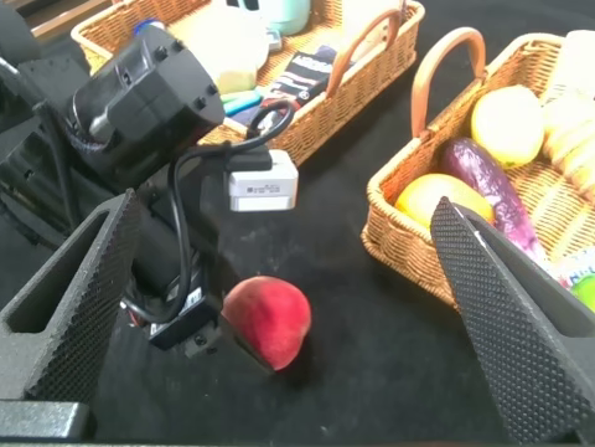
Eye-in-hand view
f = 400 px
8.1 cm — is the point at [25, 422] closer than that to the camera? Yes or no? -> yes
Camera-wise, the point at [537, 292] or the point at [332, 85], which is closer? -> Should be the point at [537, 292].
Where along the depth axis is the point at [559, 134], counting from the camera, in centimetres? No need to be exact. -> That's 40 cm.
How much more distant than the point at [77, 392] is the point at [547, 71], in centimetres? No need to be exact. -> Looks like 37 cm.
